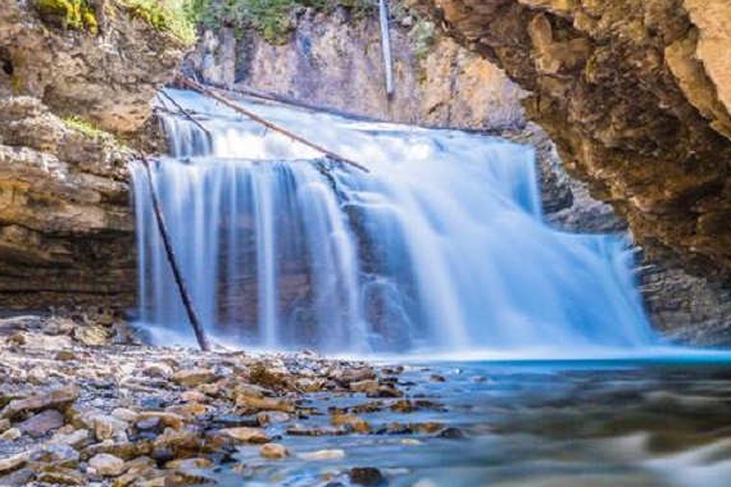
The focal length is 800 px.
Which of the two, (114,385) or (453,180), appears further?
(453,180)

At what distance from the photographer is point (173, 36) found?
1437 cm

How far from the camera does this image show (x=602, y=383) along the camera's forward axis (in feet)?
34.8

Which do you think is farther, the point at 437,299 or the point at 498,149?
the point at 498,149

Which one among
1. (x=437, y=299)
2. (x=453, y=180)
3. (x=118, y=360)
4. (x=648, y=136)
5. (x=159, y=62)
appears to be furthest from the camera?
(x=453, y=180)

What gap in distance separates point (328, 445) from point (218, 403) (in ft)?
5.67

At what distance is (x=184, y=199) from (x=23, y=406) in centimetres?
970

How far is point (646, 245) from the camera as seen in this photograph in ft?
40.6

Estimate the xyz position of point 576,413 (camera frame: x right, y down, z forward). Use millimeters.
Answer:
(2140, 1731, 8143)

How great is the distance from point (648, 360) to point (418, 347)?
4.44 m

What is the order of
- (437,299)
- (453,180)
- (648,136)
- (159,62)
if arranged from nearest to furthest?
(648,136), (159,62), (437,299), (453,180)

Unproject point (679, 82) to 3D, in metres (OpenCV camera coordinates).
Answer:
(2.31, -1.18, 6.00)

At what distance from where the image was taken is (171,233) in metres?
15.1

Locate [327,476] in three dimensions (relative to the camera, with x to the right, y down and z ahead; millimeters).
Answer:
(-247, 1514, 5179)

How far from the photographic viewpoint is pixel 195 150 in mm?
18415

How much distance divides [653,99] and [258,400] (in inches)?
182

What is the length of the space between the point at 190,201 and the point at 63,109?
121 inches

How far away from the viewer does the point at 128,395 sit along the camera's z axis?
24.2ft

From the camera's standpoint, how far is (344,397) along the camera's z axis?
8.50 metres

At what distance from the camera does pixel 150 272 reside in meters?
15.0

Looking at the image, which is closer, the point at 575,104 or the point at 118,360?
the point at 575,104

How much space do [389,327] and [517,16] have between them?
9457mm

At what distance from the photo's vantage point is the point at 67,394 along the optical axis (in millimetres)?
6369
